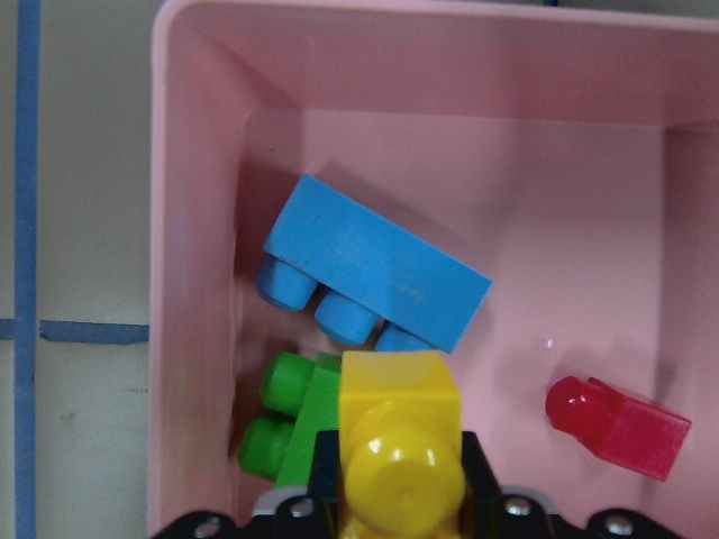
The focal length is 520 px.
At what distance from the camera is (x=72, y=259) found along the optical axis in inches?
9.84

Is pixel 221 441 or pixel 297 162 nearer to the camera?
pixel 221 441

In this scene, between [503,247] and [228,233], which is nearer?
[228,233]

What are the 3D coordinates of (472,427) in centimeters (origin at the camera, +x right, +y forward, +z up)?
(5.6, 26.7, -8.0)

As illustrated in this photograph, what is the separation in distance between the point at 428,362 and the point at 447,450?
3.1 centimetres

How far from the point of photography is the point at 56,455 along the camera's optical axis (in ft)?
0.844

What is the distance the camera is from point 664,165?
0.858 ft

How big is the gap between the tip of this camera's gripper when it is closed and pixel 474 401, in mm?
115

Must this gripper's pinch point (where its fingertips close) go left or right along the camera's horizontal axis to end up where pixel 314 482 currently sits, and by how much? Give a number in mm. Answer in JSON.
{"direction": "left", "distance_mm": 24}

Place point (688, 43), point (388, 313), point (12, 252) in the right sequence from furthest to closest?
point (12, 252) > point (388, 313) > point (688, 43)

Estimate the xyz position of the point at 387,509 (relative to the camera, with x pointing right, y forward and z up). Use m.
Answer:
(0.006, 0.117, -0.053)

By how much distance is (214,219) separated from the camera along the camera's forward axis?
0.203 m

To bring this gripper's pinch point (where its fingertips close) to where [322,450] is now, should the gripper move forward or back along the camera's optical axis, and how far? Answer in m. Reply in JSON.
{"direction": "back", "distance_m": 0.019}

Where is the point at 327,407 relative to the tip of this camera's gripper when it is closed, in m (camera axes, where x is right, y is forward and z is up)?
(-0.028, 0.067, -0.002)

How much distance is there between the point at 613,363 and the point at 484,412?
7.2 cm

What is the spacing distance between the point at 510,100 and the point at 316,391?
0.502 ft

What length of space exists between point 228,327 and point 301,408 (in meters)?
0.050

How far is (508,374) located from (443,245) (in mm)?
74

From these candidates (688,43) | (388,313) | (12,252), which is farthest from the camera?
(12,252)

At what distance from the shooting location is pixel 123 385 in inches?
10.10

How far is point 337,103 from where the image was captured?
24.0cm

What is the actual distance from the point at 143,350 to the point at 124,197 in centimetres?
7.5

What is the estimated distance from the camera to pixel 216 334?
21.7 centimetres

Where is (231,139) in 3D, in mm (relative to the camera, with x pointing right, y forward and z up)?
(-57, 227, 58)

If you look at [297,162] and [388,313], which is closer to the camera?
[388,313]

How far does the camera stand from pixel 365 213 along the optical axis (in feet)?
0.728

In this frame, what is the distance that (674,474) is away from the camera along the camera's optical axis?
0.277m
